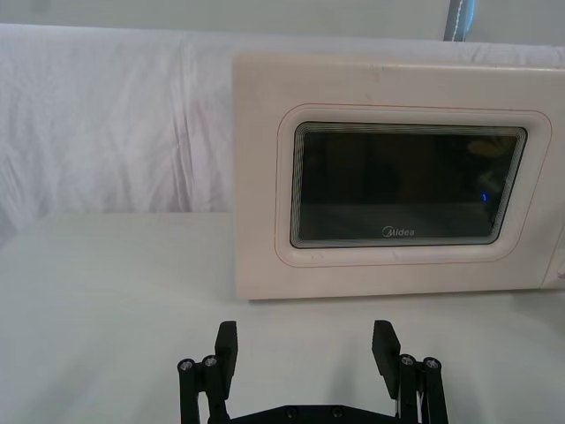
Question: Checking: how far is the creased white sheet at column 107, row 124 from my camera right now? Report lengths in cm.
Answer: 61.7

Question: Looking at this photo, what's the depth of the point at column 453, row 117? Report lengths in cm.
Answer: 31.4

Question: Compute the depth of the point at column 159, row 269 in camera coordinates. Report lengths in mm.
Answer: 456

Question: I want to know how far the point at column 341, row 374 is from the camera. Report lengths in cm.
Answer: 30.5

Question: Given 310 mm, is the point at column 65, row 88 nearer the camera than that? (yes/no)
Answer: no

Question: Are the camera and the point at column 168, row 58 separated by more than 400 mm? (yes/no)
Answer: yes

